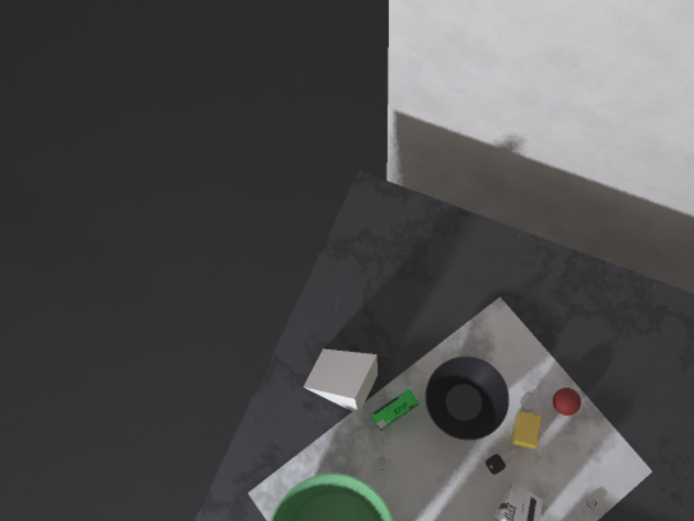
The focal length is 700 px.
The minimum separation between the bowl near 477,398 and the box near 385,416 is 2 cm.
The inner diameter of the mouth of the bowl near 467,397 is 10 cm.
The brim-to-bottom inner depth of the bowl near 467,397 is 4 cm.
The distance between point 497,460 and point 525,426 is 6 cm.
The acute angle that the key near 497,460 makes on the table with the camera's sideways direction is 30 degrees.
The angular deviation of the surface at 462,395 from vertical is 90 degrees.
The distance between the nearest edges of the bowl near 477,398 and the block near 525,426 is 2 cm.
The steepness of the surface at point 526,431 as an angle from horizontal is 0 degrees.
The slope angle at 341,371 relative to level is 57 degrees.
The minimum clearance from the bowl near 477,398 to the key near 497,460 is 4 cm.
